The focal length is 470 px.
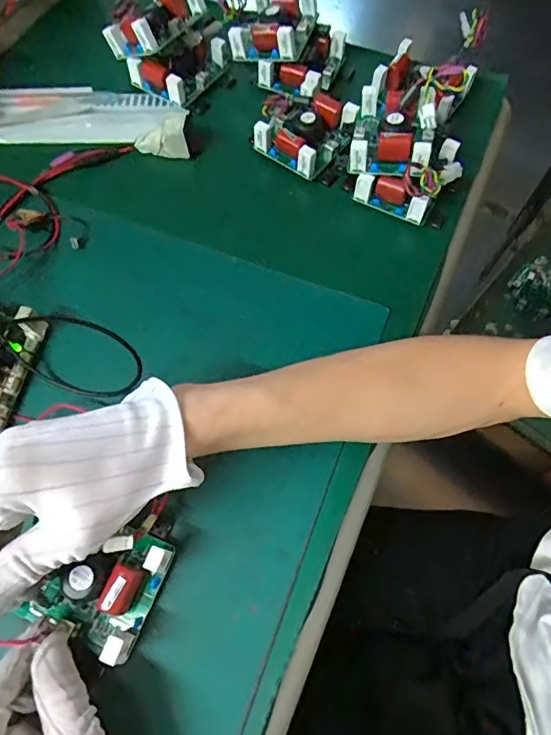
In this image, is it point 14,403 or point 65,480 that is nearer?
point 65,480

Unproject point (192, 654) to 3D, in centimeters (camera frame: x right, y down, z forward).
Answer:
(-5.2, 18.1, 29.8)

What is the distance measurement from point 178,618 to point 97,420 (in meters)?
0.145

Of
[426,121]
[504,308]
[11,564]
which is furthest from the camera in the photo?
[504,308]

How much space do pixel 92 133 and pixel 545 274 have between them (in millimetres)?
1023

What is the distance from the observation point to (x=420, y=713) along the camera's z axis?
0.452m

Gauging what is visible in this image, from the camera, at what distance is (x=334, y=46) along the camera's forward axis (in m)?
0.536

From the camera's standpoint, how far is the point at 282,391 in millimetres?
290

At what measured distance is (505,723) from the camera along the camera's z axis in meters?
0.430

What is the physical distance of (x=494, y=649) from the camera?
47.3 cm

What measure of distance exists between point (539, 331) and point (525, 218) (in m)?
0.340

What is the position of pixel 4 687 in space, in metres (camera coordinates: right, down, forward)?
(-0.140, 0.165, 0.245)

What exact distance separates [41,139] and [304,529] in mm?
470

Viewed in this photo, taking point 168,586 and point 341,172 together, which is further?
point 341,172

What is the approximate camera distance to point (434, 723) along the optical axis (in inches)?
17.47

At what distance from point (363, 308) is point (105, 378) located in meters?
0.221

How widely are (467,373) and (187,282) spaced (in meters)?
0.248

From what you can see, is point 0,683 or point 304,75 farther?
point 304,75

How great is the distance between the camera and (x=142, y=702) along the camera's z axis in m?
0.287

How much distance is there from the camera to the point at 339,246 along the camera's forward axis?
0.500 metres

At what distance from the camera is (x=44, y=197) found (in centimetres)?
45.2

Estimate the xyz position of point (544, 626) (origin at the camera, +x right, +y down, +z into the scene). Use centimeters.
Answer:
(24.3, 23.4, 42.8)

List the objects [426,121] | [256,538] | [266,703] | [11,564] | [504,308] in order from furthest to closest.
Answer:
1. [504,308]
2. [426,121]
3. [256,538]
4. [266,703]
5. [11,564]
